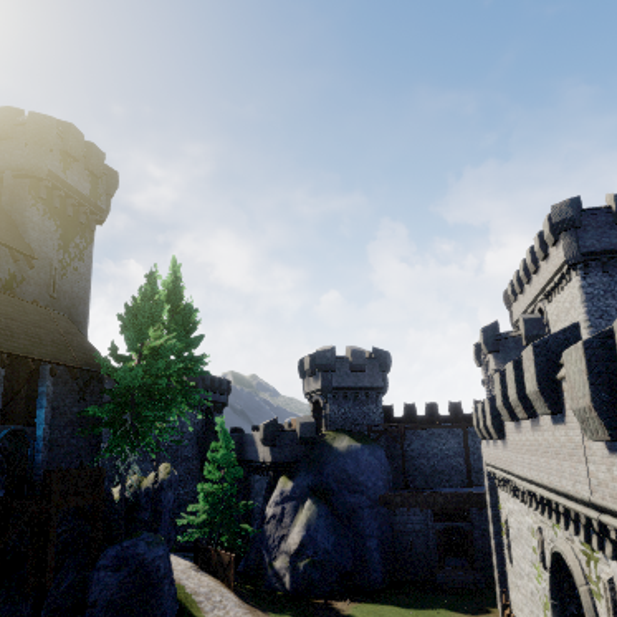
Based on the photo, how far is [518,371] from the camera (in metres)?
16.3

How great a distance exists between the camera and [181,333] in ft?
102

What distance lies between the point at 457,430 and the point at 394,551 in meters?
12.2

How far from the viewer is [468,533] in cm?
3635

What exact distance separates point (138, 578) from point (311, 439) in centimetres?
2138

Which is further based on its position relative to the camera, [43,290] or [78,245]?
[78,245]

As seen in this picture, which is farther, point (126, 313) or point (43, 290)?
point (43, 290)

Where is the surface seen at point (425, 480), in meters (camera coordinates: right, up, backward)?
(10.02, -14.69, -44.66)

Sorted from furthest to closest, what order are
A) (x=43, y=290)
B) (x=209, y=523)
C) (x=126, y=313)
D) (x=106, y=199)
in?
(x=209, y=523) → (x=106, y=199) → (x=43, y=290) → (x=126, y=313)

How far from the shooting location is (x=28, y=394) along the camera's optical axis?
23427 mm

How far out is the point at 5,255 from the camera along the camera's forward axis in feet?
87.4

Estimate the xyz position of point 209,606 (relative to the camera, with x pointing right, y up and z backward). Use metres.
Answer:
(-5.67, -17.16, -30.21)

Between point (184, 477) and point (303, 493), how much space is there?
18188 millimetres

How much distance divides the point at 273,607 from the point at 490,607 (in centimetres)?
1274

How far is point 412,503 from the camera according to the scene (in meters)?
37.9

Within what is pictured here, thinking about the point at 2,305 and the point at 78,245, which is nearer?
the point at 2,305

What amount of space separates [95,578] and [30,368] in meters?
9.11

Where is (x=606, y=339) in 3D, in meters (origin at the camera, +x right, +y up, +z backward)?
(5.40, -0.58, -9.52)

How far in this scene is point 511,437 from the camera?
20509 mm

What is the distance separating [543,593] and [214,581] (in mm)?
21833

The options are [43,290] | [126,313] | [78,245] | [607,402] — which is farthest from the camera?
[78,245]

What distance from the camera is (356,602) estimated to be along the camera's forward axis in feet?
106

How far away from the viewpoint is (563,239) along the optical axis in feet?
106
